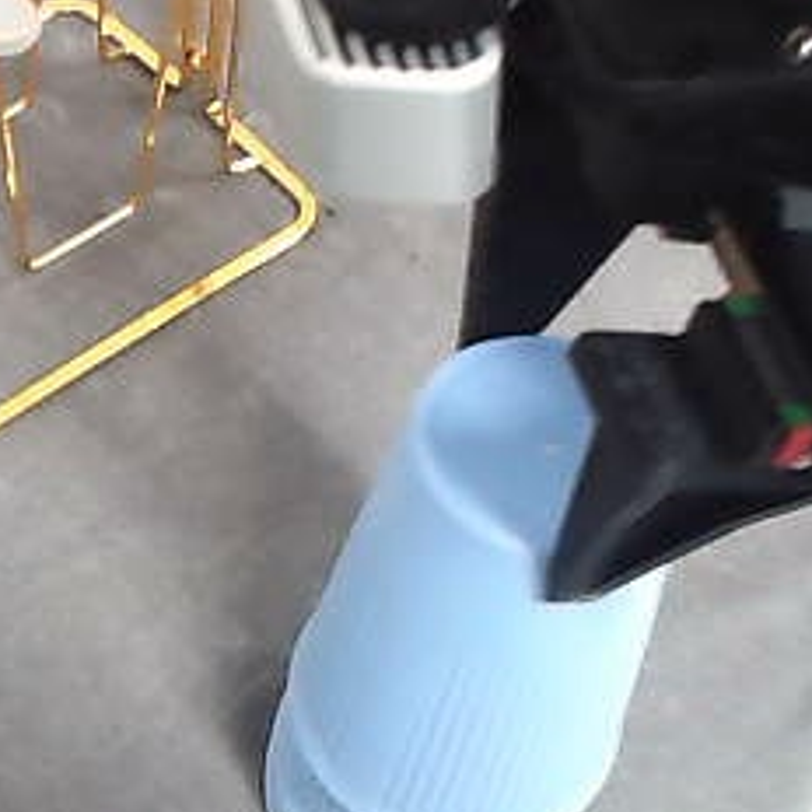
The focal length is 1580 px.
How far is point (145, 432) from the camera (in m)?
0.495
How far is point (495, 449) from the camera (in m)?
0.297
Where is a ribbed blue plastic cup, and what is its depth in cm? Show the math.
Position in the image: (446, 733)
Edge pixels: (333, 569), (625, 711)
Apparent span = sqrt((625 - 333)^2 + (711 - 569)^2) = 325 px
Actual span: about 7.2 cm
Depth = focal length * actual span / apparent span = 1580 * 7.2 / 325 = 35.0 cm
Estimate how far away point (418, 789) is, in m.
0.361
